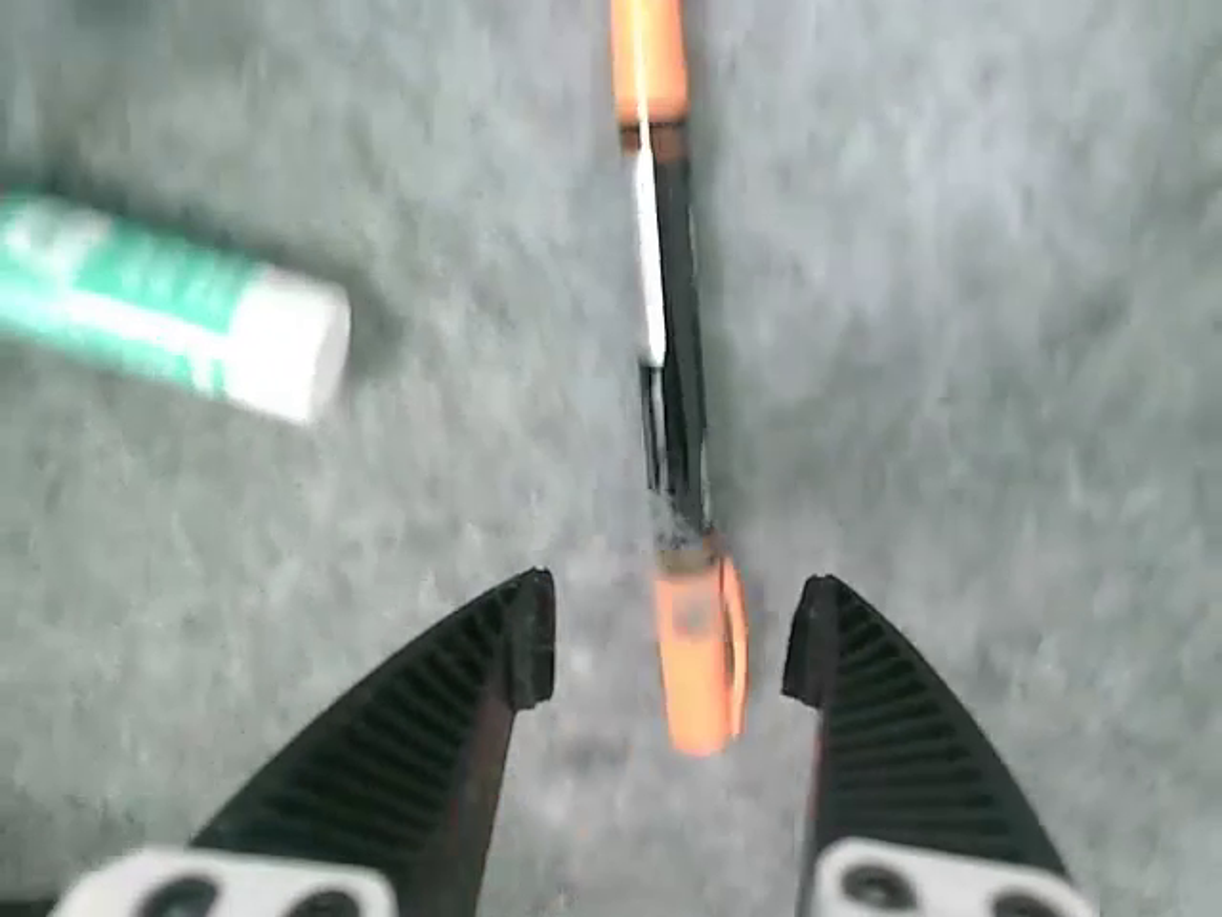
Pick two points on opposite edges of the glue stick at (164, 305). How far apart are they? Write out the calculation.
True span ≈ 2.2 cm
Edges: (143, 375), (186, 239)
Apparent span = √((186 − 143)² + (375 − 239)²) = 143 px
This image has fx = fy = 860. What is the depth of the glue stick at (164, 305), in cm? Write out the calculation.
Distance from the camera = focal length × true span ÷ apparent span = 860 × 2.2 ÷ 143 = 13.2 cm
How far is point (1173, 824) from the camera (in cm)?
19.0
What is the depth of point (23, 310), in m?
0.12
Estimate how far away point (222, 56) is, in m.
0.13
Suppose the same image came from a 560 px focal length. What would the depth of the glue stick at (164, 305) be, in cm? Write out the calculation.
Distance from the camera = focal length × true span ÷ apparent span = 560 × 2.2 ÷ 143 = 8.6 cm
